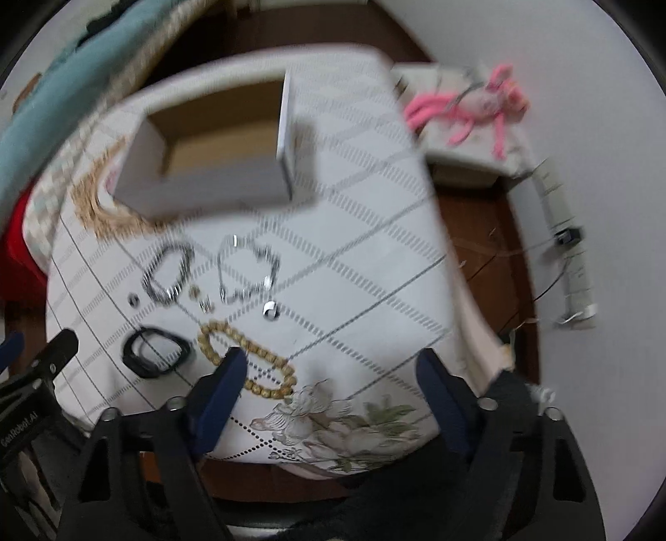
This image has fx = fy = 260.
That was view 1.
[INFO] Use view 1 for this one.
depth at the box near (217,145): 10 inches
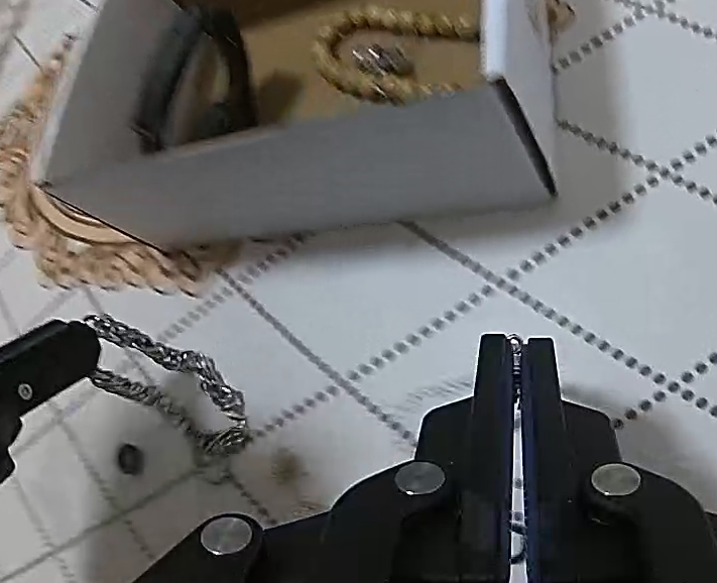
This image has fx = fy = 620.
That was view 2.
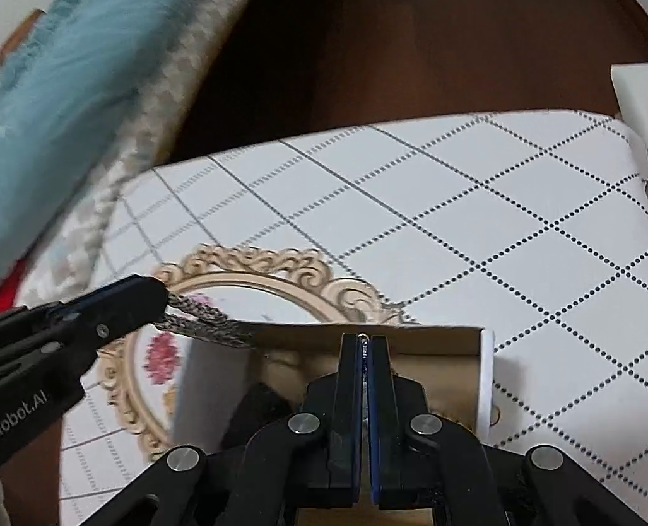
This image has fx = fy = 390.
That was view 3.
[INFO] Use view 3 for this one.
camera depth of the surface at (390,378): 4 inches
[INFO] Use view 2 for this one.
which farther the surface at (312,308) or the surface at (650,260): The surface at (312,308)
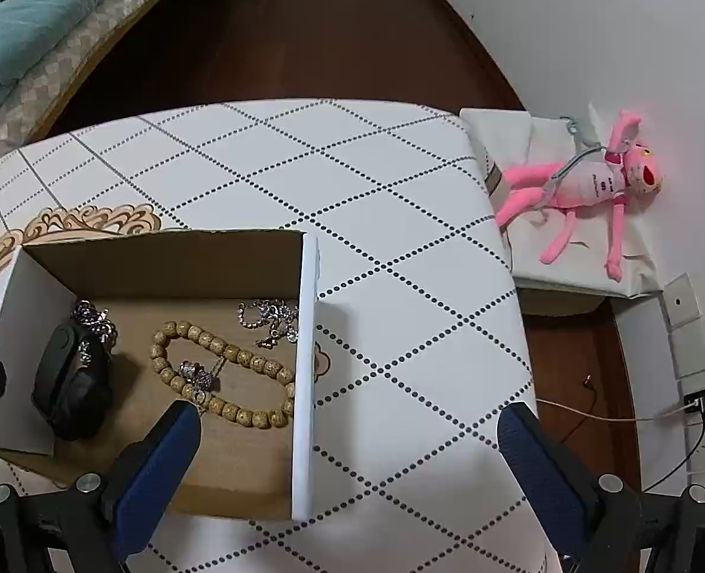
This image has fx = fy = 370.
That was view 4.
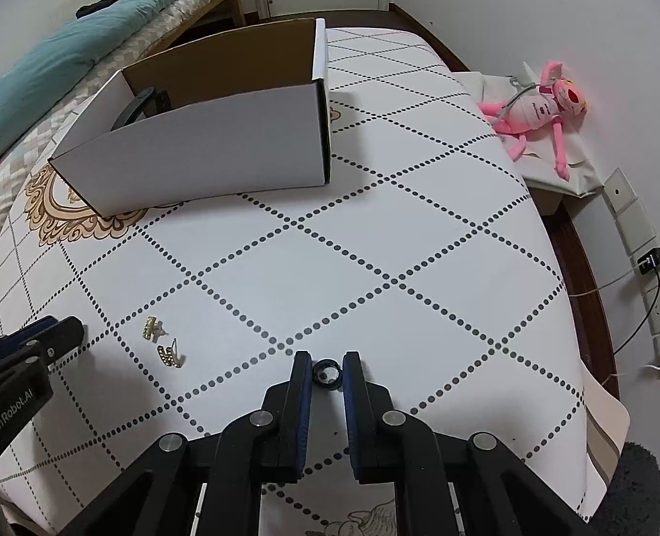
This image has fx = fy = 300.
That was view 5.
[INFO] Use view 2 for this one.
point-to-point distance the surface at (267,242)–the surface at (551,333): 5 inches
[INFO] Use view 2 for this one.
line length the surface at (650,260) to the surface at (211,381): 7 inches
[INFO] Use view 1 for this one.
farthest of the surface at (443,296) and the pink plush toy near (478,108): The pink plush toy near (478,108)
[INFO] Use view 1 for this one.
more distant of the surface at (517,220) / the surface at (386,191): The surface at (517,220)
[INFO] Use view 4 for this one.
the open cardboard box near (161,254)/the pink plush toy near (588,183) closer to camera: The open cardboard box
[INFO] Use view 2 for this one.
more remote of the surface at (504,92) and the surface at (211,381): The surface at (211,381)
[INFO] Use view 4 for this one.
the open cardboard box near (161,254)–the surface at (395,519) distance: 7 inches
